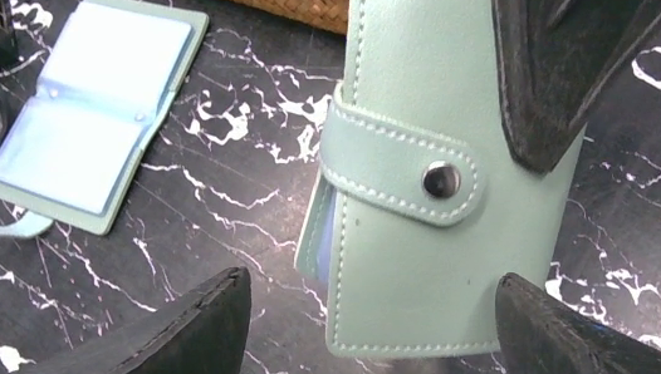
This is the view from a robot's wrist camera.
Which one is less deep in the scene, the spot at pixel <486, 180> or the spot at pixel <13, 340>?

spot at pixel <486, 180>

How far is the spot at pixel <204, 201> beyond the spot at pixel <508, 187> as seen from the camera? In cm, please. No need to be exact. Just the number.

19

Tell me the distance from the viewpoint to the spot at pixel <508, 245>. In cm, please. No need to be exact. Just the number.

14

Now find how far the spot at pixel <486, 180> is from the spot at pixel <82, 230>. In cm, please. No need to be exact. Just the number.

29

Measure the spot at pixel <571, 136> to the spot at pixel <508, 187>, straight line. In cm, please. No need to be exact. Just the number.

2

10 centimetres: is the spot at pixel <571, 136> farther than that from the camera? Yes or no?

yes

